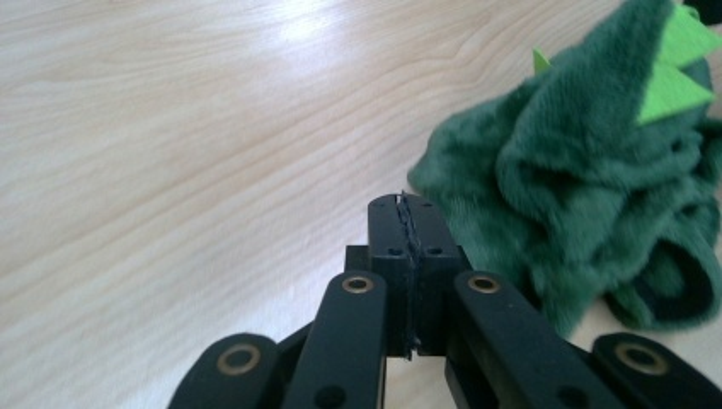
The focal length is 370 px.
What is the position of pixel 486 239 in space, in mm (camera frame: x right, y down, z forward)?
(54, 15, 159)

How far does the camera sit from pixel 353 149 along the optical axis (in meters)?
0.208

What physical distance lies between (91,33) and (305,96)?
140 mm

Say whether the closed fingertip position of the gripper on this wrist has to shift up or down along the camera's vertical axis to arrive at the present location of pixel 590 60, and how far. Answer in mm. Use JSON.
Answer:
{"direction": "up", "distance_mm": 60}

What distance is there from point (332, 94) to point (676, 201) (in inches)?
7.06

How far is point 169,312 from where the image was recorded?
0.156 meters

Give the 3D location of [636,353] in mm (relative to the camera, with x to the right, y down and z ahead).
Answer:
(42, 23, 56)

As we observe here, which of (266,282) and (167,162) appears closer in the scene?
(266,282)

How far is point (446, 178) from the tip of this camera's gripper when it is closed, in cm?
6.1

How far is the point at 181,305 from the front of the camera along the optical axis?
0.158 meters

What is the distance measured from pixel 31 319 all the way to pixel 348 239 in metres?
0.134

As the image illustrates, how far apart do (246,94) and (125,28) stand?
9.5cm

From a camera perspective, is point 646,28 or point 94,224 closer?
point 646,28

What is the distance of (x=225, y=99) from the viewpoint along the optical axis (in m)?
0.215

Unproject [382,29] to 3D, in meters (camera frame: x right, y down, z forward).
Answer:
(0.015, -0.125, 0.263)

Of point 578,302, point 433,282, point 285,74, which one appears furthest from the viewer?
point 285,74

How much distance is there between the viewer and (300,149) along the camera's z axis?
8.04 inches

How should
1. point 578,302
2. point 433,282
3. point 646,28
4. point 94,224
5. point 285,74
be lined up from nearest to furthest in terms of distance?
point 433,282 → point 646,28 → point 578,302 → point 94,224 → point 285,74

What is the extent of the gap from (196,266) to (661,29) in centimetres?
20.2

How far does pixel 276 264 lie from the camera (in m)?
0.171

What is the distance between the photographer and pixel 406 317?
7.6 centimetres

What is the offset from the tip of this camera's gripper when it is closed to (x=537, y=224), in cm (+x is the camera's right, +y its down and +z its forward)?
(6.5, 0.1, 4.2)

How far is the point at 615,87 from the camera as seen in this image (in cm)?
13.3

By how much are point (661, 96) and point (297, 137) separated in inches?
6.42

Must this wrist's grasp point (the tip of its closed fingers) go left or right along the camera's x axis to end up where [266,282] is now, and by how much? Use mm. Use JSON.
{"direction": "left", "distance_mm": 52}

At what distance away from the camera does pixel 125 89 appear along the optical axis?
0.210 m

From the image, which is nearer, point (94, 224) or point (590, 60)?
point (590, 60)
